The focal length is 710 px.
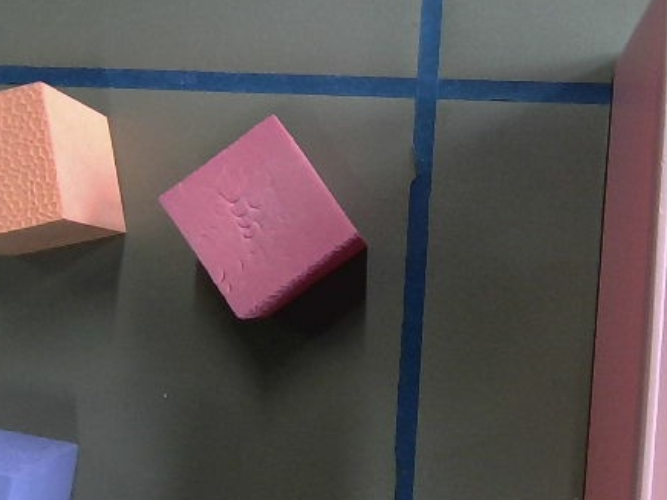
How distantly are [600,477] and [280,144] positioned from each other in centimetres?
19.1

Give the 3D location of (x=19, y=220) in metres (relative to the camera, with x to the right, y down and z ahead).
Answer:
(-0.131, -0.012, 0.299)

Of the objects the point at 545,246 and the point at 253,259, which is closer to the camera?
the point at 253,259

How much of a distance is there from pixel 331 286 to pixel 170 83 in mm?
130

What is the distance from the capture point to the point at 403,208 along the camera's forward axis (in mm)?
341

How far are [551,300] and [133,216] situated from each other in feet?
0.682

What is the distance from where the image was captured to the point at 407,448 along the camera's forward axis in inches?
13.15

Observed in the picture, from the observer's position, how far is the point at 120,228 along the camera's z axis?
0.350m

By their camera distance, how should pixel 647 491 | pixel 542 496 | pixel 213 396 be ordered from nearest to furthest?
pixel 647 491
pixel 542 496
pixel 213 396

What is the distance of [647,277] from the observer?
236 mm

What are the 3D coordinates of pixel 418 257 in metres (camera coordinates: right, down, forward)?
(0.041, 0.004, 0.338)

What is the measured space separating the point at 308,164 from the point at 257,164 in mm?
21

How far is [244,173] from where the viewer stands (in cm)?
29.2

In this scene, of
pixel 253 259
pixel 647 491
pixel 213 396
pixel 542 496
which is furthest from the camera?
pixel 213 396

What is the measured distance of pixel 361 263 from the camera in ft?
1.120

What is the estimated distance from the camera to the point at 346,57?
34.8cm

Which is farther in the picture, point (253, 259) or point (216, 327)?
point (216, 327)

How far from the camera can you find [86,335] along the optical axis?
35.6cm

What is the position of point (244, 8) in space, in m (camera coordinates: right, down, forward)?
(-0.044, -0.120, 0.356)

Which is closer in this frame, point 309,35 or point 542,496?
point 542,496

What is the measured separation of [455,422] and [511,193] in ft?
0.368

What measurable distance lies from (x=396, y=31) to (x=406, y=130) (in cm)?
4.9

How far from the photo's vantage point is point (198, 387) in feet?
1.142
